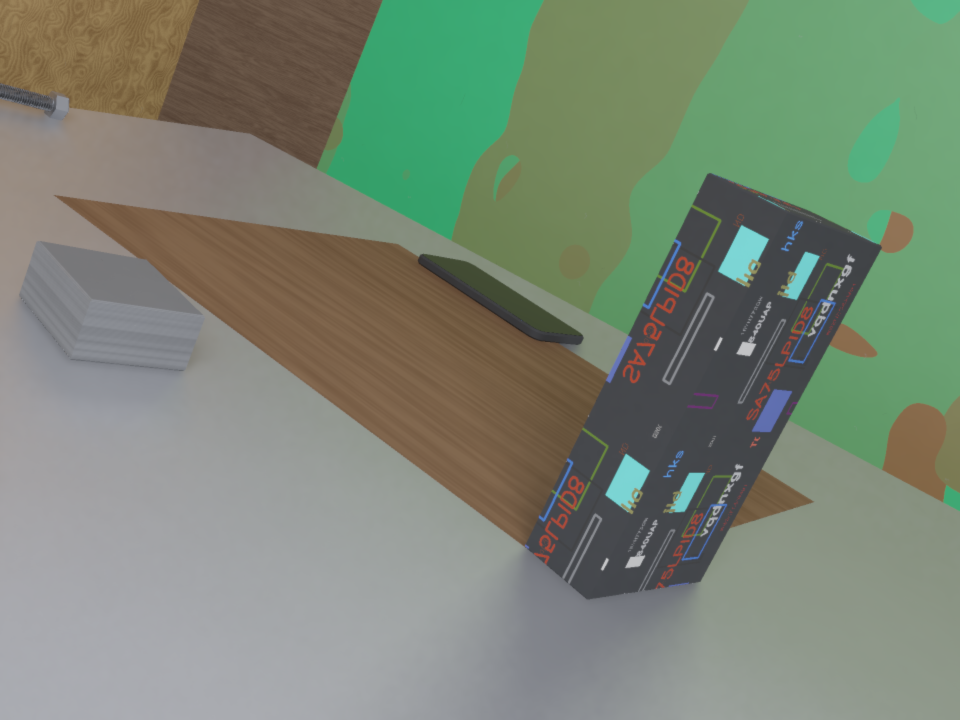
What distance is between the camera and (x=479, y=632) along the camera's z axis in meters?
0.437

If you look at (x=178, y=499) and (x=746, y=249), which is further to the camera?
(x=746, y=249)

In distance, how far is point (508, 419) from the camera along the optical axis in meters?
0.688

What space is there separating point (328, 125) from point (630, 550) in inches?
146.03

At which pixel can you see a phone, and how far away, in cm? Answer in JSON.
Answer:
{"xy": [501, 300], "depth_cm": 93.7}

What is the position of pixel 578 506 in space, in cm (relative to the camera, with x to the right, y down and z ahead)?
(4.3, 6.5, 50.9)

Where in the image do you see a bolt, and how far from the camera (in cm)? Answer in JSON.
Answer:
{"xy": [48, 104], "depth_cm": 89.9}

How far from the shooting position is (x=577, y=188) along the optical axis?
1.254m

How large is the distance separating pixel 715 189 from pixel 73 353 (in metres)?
0.285

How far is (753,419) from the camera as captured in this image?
52.5 cm

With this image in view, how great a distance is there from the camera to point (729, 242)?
46.9cm

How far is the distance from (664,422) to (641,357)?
0.030 m

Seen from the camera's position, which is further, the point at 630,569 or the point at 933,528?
the point at 933,528

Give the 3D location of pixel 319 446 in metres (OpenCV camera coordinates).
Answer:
(-0.074, 0.040, 0.535)

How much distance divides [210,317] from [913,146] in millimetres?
768

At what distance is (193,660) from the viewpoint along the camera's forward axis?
348 millimetres

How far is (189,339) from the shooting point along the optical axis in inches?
21.34

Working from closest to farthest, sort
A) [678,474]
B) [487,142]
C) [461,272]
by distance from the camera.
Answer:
[678,474] < [461,272] < [487,142]

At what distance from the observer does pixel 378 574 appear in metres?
0.446
